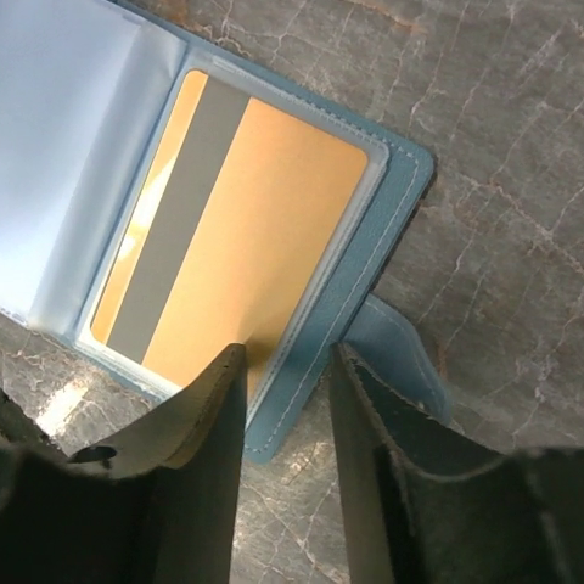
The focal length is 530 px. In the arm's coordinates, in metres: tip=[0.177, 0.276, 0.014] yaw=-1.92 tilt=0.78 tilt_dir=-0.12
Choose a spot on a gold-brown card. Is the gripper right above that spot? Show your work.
Gold-brown card: at (254, 175)
Where the gripper would land: (292, 350)
Gap right in the picture: about -0.010 m
Gap up in the picture: about 0.050 m
Picture right, in the arm's axes = (cos(yaw), sin(yaw)) = (cos(-1.92), sin(-1.92)) = (-0.342, -0.940)
Picture up, in the arm's axes = (-sin(yaw), cos(yaw)) = (0.940, -0.342)
Move = gap right * picture right + gap up * picture up = -0.010 * (-0.342, -0.940) + 0.050 * (0.940, -0.342) = (0.050, -0.008) m
Goal = tip + move = (0.177, 0.276) + (0.050, -0.008) = (0.227, 0.268) m
Distance to move = sqrt(0.050^2 + (-0.008)^2) = 0.051 m
Lined up (within 0.02 m)? 0.051 >= 0.02, so no
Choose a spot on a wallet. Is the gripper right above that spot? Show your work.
Wallet: at (150, 197)
Where the gripper would land: (292, 350)
Gap right in the picture: about -0.042 m
Gap up in the picture: about 0.044 m
Picture right, in the arm's axes = (cos(yaw), sin(yaw)) = (cos(-1.92), sin(-1.92)) = (-0.342, -0.940)
Picture up, in the arm's axes = (-sin(yaw), cos(yaw)) = (0.940, -0.342)
Move = gap right * picture right + gap up * picture up = -0.042 * (-0.342, -0.940) + 0.044 * (0.940, -0.342) = (0.056, 0.024) m
Goal = tip + move = (0.177, 0.276) + (0.056, 0.024) = (0.233, 0.300) m
Distance to move = sqrt(0.056^2 + 0.024^2) = 0.061 m
Lined up (within 0.02 m)? 0.061 >= 0.02, so no
